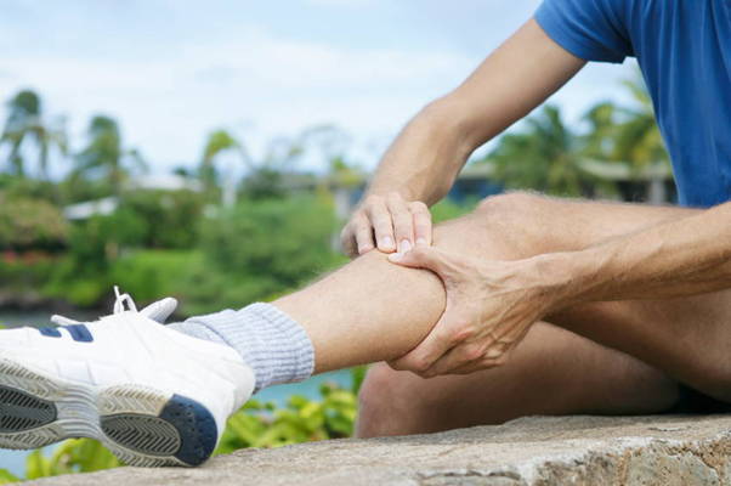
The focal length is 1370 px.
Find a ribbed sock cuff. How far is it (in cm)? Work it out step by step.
Location: (264, 342)
Edge pixels: (191, 317), (313, 369)
Size in the image = √((313 - 191)² + (369 - 317)²) = 133 px
Real size ≈ 14.0 cm
Depth = focal length · real size / size in the image = 1370 · 14.0 / 133 = 144.2 cm
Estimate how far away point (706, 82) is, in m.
1.76
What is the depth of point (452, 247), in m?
1.55
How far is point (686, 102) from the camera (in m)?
1.80
